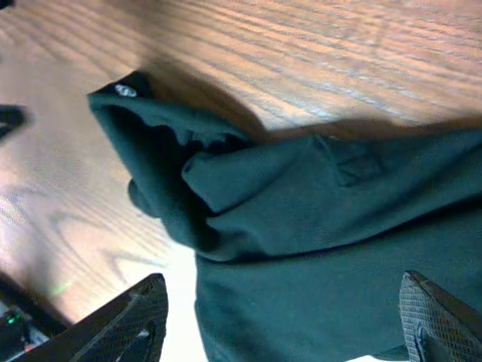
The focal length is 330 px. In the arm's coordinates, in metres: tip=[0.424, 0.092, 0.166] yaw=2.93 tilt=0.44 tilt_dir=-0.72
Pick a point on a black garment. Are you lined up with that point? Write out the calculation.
Black garment: pixel (314, 214)
Where the gripper would land: (358, 194)
Offset right in the image ~ -0.028 m
Offset up in the image ~ -0.017 m
Image right, in the arm's axes = (cos(yaw), sin(yaw)) = (cos(2.93), sin(2.93)) = (-0.978, 0.210)
Image up, in the arm's axes = (-sin(yaw), cos(yaw)) = (-0.210, -0.978)
Move = offset right * image right + offset up * image up = -0.028 * (-0.978, 0.210) + (-0.017) * (-0.210, -0.978) = (0.031, 0.011) m
Goal = tip + move = (0.424, 0.092) + (0.031, 0.011) = (0.455, 0.103) m
Distance to move = sqrt(0.031**2 + 0.011**2) = 0.033 m
Lined up (within 0.02 m)? 0.033 >= 0.02, so no
